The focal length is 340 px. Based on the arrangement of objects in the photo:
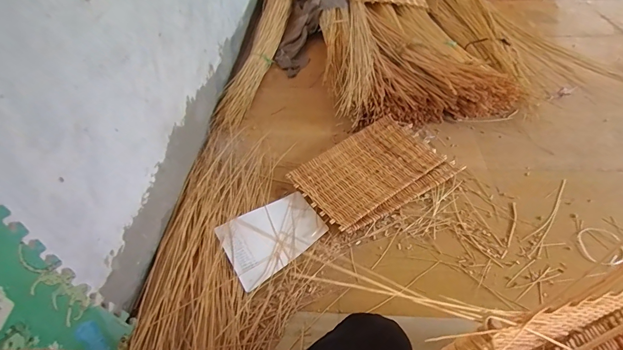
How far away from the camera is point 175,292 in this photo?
99.5 cm

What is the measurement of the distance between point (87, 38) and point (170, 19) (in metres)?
0.439

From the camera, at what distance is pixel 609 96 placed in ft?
5.050

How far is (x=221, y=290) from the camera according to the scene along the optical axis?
39.85 inches

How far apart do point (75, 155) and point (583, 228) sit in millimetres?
1487

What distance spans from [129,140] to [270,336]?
26.66 inches

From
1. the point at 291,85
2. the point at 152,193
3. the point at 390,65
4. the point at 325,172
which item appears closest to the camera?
the point at 152,193

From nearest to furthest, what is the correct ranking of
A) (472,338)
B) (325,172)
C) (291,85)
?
(472,338) → (325,172) → (291,85)

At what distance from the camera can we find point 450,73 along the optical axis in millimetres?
1333

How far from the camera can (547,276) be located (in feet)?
3.323

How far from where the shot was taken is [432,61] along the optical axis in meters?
1.463

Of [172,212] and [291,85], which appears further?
[291,85]

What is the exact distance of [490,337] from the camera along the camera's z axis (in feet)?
1.444

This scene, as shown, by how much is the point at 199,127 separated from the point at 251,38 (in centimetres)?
95.2

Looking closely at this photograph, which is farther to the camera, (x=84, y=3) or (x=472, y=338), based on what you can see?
(x=84, y=3)

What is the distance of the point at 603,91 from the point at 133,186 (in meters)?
2.006

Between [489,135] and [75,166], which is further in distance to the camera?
[489,135]

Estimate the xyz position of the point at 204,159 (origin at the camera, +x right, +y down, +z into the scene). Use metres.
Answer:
(-0.447, -0.064, 1.406)

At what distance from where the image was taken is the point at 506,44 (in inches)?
70.26

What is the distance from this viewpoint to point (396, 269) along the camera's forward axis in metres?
1.073

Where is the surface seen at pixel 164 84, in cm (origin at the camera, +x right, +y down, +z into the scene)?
(-49.4, -30.5, 113.0)

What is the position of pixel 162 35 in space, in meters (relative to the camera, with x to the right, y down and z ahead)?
(-0.490, -0.459, 1.108)

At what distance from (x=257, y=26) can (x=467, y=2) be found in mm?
1281
